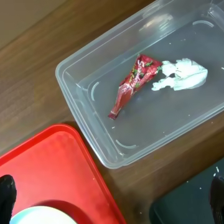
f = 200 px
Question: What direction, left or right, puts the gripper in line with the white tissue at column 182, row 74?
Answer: Right.

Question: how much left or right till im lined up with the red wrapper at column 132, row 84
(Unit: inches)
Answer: Right: 1.4 inches.

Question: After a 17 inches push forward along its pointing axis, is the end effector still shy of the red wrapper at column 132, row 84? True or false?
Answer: False.

